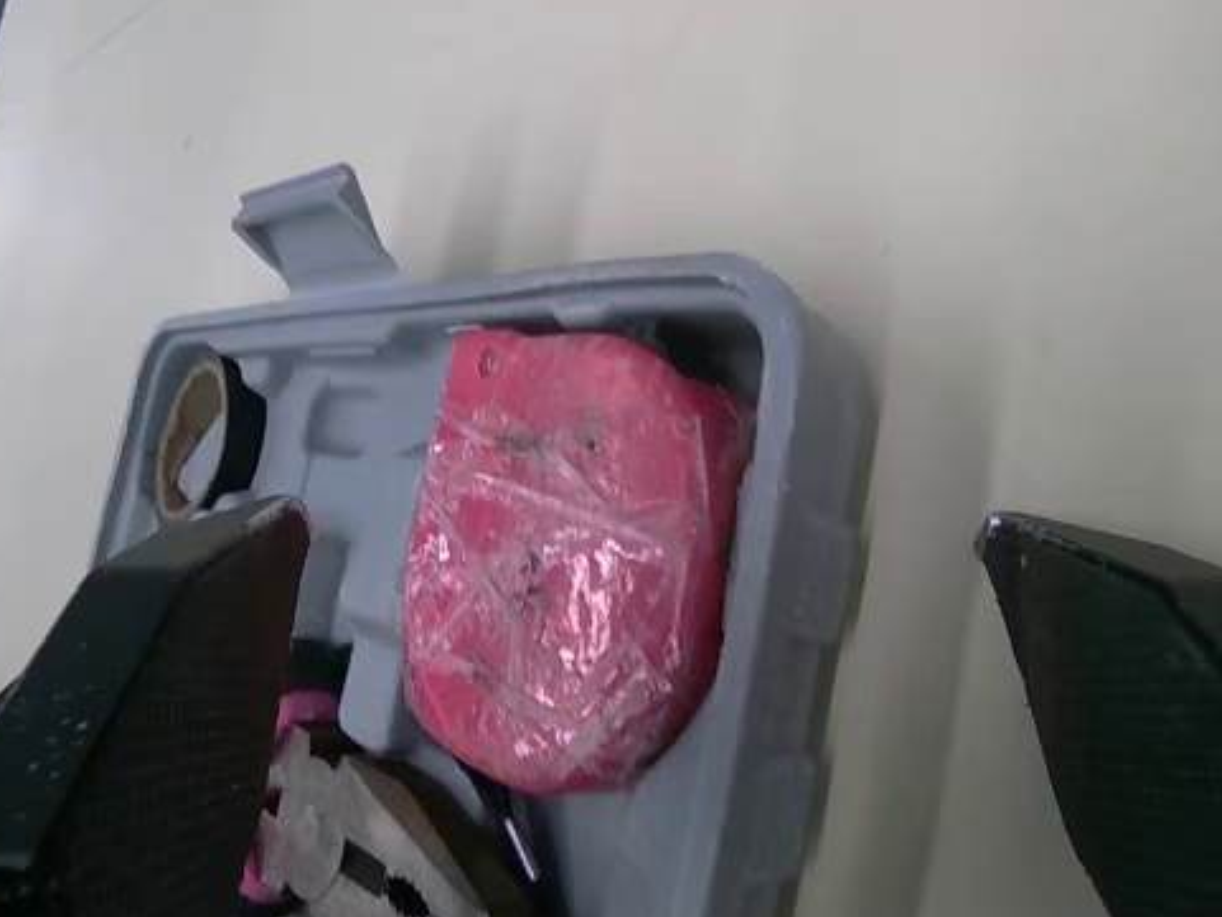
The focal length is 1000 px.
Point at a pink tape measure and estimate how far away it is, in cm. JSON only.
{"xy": [562, 549], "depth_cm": 12.3}
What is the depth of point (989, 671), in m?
0.101
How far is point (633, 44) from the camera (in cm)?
16.3
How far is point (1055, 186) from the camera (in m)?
0.105
